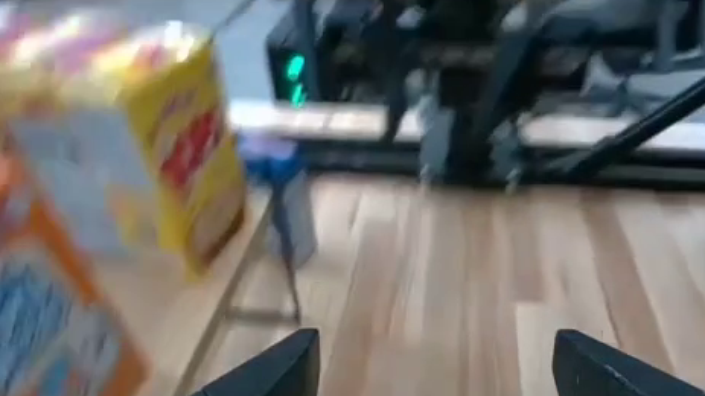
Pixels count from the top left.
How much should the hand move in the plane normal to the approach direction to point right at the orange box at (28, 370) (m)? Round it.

left by 0.15, down by 0.04

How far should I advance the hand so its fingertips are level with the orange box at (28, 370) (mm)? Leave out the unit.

63

